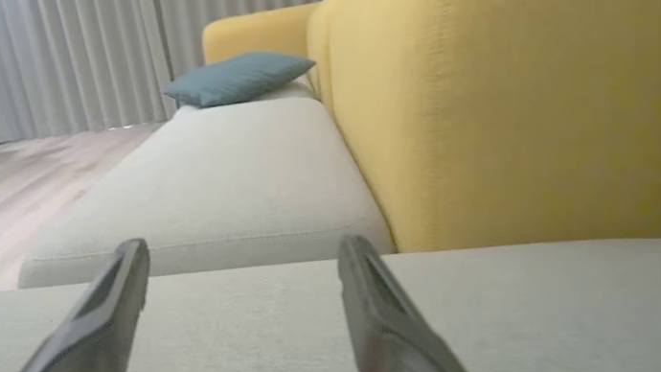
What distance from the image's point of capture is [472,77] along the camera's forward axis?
1.767 ft

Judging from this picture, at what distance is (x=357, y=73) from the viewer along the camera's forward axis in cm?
95.9

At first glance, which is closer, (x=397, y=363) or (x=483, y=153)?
(x=397, y=363)

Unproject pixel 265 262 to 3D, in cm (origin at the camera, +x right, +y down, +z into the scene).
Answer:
(-8.7, 10.3, 63.0)

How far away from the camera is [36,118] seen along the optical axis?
3659 millimetres

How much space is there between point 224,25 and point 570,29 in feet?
8.62

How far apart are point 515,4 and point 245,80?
1315 millimetres

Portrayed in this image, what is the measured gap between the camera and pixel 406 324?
8.6 cm

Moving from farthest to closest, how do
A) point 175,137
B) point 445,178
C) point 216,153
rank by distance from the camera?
point 175,137 > point 216,153 > point 445,178

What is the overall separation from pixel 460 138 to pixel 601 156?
0.15 metres

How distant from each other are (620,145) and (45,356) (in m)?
0.61

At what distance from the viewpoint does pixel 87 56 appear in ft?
11.68

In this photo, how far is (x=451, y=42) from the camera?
0.54 meters

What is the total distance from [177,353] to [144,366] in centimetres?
2.6

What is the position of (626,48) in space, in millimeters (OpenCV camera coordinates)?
(290, -136, 535)

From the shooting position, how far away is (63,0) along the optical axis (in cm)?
342.3

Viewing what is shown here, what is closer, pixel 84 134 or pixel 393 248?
pixel 393 248

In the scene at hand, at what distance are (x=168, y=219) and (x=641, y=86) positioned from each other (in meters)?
0.58

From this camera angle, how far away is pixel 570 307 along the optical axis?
0.37 meters

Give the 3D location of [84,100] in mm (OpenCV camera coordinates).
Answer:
(-2026, -725, 3657)

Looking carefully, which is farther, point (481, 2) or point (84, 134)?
point (84, 134)

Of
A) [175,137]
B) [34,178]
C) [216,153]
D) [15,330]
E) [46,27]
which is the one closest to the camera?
[15,330]

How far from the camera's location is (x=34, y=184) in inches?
90.29
